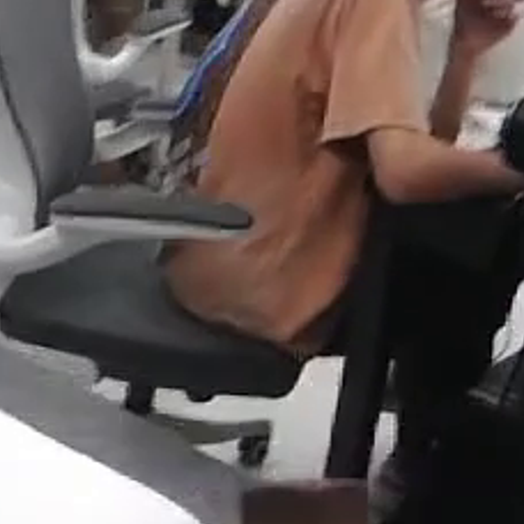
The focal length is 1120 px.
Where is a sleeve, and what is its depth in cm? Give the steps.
Pixel: (373, 31)
Endpoints: (333, 54), (417, 46)
Apparent size = √((417 − 333)² + (54 − 46)²) = 84 px
True size ≈ 11.0 cm
Distance from the camera = focal length × true size / apparent size = 1120 × 11.0 / 84 = 146.7 cm
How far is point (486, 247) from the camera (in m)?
1.404
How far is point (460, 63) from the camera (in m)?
1.689
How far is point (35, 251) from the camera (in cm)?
147.7
